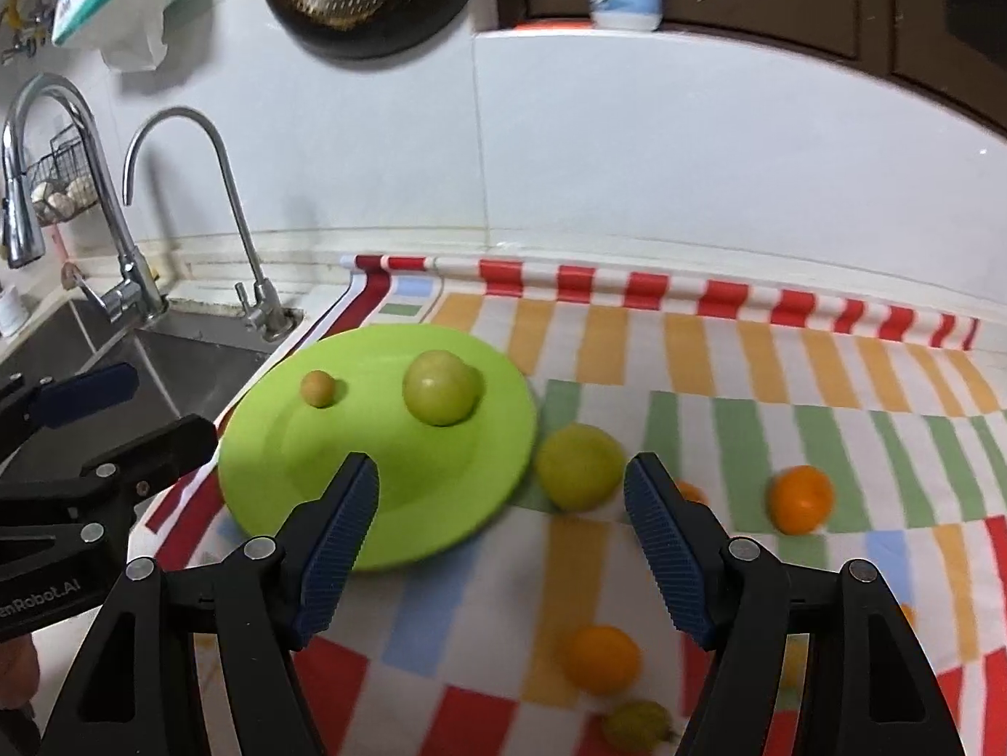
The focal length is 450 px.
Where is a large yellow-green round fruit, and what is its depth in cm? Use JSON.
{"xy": [440, 387], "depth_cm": 28.2}
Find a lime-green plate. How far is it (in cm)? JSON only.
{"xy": [444, 478], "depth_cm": 26.1}
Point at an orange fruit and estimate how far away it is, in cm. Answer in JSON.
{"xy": [799, 498], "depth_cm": 19.7}
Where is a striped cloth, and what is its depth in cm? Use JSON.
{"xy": [431, 678], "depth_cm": 16.7}
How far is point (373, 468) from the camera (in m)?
0.113
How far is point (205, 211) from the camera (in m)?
0.495
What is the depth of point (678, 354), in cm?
34.9
